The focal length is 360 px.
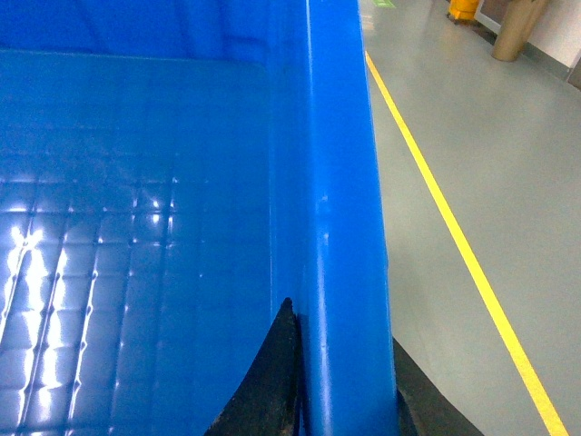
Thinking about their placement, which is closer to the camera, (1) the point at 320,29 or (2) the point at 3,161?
(1) the point at 320,29

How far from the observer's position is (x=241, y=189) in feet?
0.813

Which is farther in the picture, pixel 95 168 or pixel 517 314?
pixel 517 314

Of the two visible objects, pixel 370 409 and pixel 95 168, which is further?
pixel 95 168

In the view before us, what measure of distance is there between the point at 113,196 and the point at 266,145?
0.356 ft

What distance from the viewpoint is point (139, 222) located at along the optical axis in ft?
0.768

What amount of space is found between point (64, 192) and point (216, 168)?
9.9 centimetres

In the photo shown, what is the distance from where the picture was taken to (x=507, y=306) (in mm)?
1327

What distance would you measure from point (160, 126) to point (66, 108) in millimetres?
68

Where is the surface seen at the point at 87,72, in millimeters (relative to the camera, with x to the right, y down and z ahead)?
(-154, -112, 266)

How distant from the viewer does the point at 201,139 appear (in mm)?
258

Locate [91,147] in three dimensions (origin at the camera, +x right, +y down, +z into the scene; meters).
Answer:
(-0.142, -0.053, 0.249)

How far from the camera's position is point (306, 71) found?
89 mm

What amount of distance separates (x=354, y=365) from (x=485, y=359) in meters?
1.312

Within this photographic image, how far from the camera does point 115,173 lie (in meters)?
0.244

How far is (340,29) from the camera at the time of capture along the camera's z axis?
94 millimetres

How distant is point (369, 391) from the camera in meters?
0.064

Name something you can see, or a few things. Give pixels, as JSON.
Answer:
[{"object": "pale wall", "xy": [568, 32]}, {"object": "smooth grey floor", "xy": [473, 117]}, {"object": "brown cylinder", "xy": [517, 28]}]
